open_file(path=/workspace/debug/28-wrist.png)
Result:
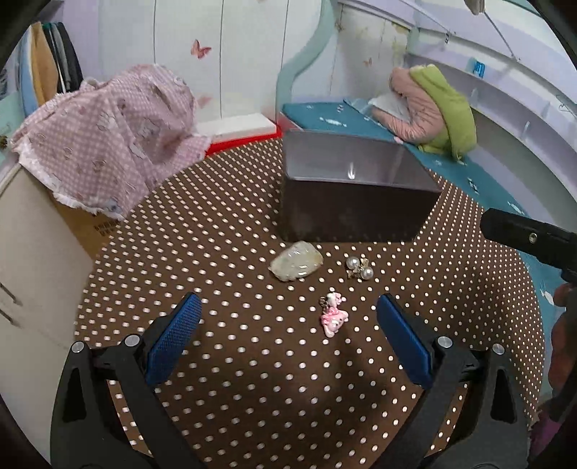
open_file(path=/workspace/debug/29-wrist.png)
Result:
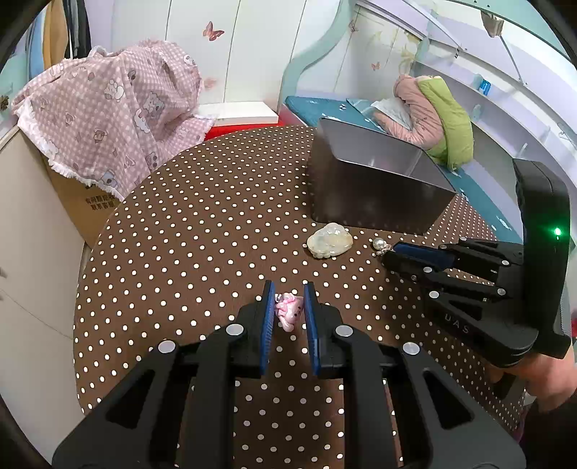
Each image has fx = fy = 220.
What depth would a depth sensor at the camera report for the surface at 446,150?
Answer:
102.2 cm
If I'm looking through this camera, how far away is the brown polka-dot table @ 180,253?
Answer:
15.7 cm
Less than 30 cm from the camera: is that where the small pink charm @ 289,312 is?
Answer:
Yes
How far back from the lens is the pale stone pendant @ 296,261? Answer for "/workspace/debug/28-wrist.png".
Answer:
17.7 cm
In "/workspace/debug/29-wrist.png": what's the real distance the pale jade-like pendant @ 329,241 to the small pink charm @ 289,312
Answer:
8.1 cm
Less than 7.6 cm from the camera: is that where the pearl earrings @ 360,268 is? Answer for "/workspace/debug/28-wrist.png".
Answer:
No
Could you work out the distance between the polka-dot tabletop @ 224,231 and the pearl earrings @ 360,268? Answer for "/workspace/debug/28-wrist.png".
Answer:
12.8 cm
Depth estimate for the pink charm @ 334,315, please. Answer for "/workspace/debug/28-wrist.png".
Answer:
15.0 cm
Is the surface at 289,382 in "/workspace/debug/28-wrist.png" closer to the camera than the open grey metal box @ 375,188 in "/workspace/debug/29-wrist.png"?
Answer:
Yes
